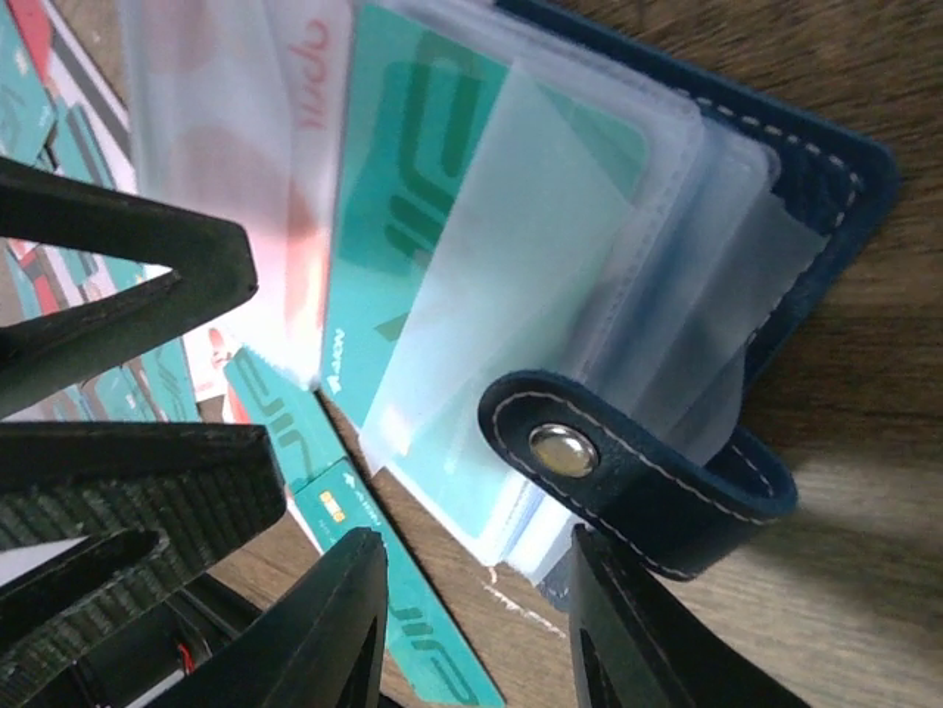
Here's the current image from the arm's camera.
Can you tell me whether the navy-blue folding card holder at 679,512 is more than 0.85 inches from the gripper's fingertips in a straight line?
A: No B: Yes

B

Based on this photo, does the end effector appear left of the teal credit card at 428,645?
A: Yes B: No

B

Relative to the teal credit card at 428,645, is the navy-blue folding card holder at 679,512 closer to or farther from the camera?
A: farther B: closer

B

Should the navy-blue folding card holder at 679,512 go down or up in the frame in order to reach the teal credit card at 428,645?
A: down B: up

A

